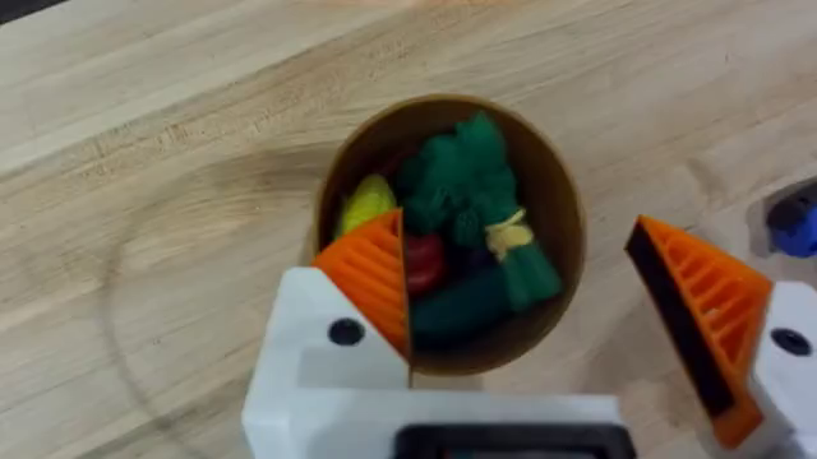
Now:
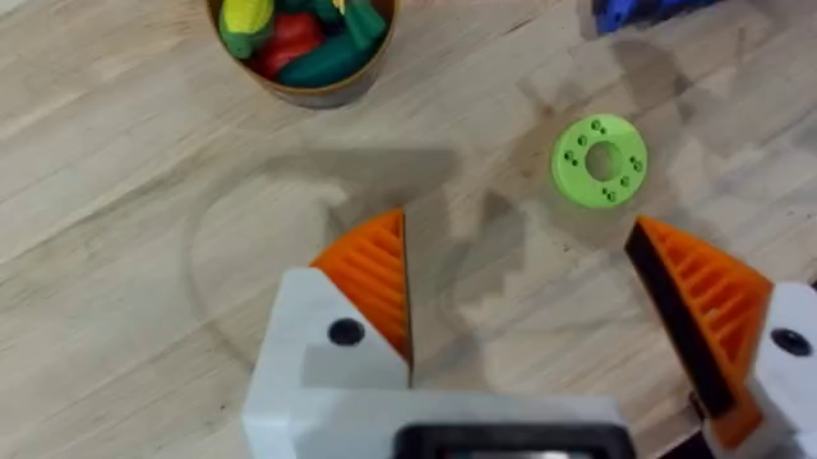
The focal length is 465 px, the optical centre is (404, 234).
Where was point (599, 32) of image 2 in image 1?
[772, 249]
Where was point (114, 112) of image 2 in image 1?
[142, 313]
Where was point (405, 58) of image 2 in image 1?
hidden
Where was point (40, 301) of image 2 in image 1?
out of view
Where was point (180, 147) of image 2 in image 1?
[226, 365]
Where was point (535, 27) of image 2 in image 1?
[696, 236]
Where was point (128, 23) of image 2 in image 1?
[178, 196]
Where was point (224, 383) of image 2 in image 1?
out of view
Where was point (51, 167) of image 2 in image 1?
[43, 384]
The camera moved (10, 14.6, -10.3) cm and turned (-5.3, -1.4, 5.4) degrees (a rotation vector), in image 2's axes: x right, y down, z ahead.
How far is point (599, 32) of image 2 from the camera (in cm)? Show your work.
Match in image 1: (772, 249)
Lens distortion: small
With the camera's turn undone = (772, 249) rotated by (5.3, 1.4, -5.4) degrees = (790, 170)
Shift in x = 790 - 599 = 191 px
Pixels from centre = 790 - 404 = 386 px
Depth = (focal length × move right - pixels from centre × move ahead) / shift = (465 × 10 - 386 × (-10.3)) / 191 = (4650 - (-3975.8)) / 191 = 8625.8 / 191 = 45.2 cm
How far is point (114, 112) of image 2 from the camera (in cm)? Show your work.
Match in image 1: (142, 313)
Lens distortion: small
With the camera's turn undone = (142, 313) rotated by (5.3, 1.4, -5.4) degrees = (166, 292)
Shift in y = 292 - 112 = 180 px
Pixels from centre = 292 - 234 = 58 px
Depth = (focal length × move down - pixels from centre × move ahead) / shift = (465 × 14.6 - 58 × (-10.3)) / 180 = (6789 - (-597.4)) / 180 = 7386.4 / 180 = 41.0 cm
